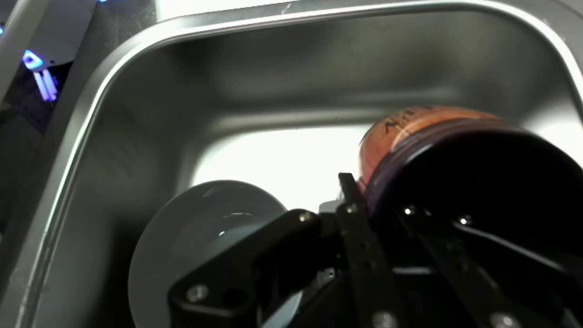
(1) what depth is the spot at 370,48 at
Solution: 35.0 centimetres.
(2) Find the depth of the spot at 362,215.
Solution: 12.4 centimetres.
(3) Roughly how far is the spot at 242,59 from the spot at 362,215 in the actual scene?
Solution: 30.0 centimetres.
